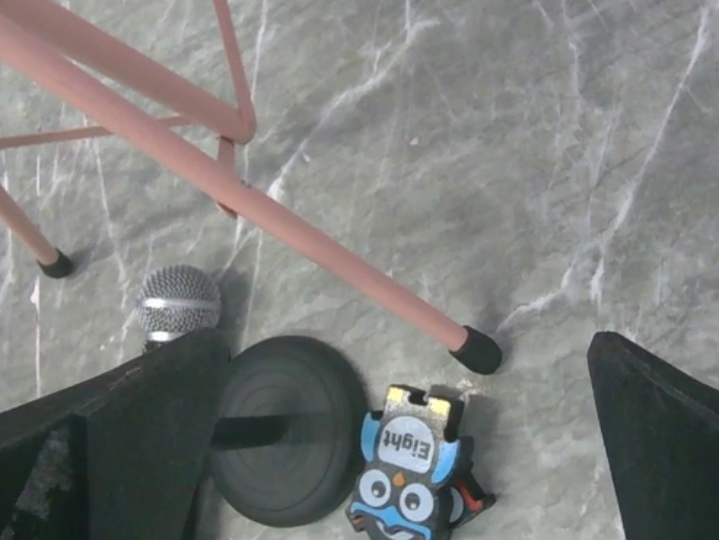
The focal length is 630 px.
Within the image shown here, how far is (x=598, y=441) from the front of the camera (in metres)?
0.300

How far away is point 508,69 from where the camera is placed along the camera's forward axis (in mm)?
358

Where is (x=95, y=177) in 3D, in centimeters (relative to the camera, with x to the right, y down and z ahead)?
(-20.5, -7.3, 51.7)

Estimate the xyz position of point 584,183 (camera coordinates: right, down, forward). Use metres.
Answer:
(0.119, -0.046, 0.325)

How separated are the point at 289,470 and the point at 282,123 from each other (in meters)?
0.223

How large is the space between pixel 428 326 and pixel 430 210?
0.087 meters

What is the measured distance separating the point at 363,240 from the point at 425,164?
0.193 feet

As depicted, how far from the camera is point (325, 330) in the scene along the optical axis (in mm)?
389

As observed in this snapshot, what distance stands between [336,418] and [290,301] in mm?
85

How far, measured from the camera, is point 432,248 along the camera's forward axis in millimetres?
363

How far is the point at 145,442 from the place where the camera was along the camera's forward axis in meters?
0.113

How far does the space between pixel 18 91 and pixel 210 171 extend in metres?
0.428

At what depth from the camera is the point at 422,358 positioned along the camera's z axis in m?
0.354

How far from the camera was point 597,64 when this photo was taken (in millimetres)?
332

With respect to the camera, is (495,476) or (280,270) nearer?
(495,476)

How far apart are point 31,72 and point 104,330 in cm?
28.4

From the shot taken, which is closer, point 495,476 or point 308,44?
point 495,476

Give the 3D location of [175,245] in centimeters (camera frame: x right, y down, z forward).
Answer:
(-12.8, -1.7, 46.2)

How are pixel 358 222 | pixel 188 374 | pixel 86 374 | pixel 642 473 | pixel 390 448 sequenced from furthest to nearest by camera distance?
pixel 86 374
pixel 358 222
pixel 390 448
pixel 188 374
pixel 642 473

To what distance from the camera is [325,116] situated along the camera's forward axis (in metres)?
0.417

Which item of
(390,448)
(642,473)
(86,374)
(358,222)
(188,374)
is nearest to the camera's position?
(642,473)

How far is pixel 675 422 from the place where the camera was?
91 millimetres

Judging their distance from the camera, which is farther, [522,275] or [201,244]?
[201,244]
